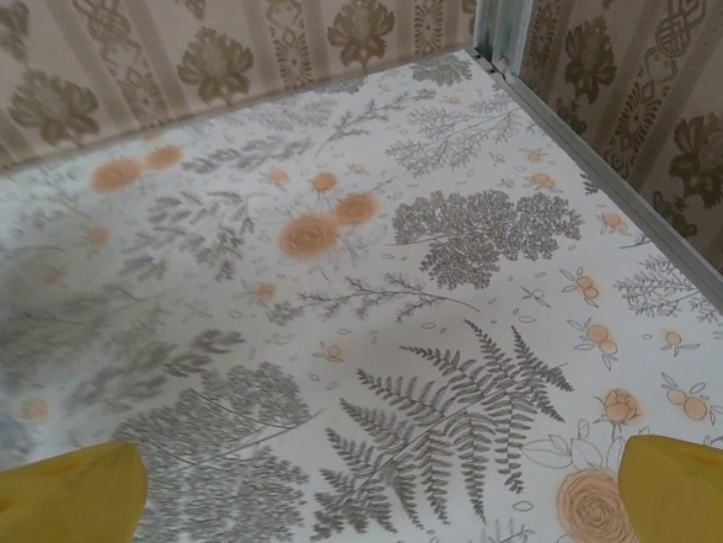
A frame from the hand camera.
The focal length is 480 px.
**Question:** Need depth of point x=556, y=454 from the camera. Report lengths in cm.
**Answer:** 23.9 centimetres

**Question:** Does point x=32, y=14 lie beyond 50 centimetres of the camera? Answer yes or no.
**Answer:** no

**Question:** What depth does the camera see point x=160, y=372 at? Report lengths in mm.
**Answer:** 286 millimetres

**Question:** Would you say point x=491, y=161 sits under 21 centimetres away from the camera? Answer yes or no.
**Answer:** no

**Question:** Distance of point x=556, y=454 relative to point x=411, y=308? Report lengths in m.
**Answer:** 0.115 metres

